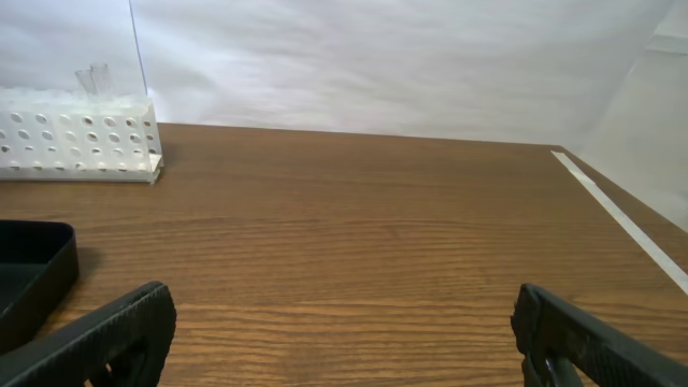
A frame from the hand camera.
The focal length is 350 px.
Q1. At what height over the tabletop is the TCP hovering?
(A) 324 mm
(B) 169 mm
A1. B

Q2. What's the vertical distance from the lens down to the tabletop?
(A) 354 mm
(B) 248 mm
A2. B

